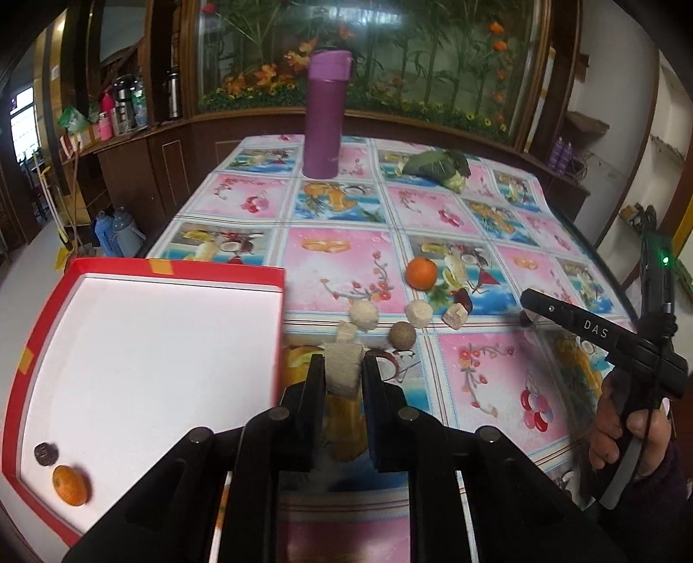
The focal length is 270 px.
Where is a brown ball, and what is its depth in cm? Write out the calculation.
Position in the image: (403, 335)
Opposite edges: (402, 321), (402, 350)
Span in pixels = 350 - 321 = 29 px
Actual span ≈ 2.3 cm
Distance = focal length × actual span / span in pixels = 270 × 2.3 / 29 = 21.4 cm
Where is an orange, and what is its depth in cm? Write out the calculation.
Position in the image: (422, 270)
Opposite edges: (414, 288), (428, 259)
Span in pixels = √((428 - 414)² + (288 - 259)²) = 32 px
Actual span ≈ 3.2 cm
Distance = focal length × actual span / span in pixels = 270 × 3.2 / 32 = 27.0 cm
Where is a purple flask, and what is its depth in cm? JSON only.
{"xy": [330, 67], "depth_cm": 28.2}
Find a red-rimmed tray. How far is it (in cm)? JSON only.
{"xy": [128, 360], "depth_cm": 16.2}
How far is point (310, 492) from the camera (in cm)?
13.4
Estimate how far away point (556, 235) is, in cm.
42.3
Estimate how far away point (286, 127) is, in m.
1.08
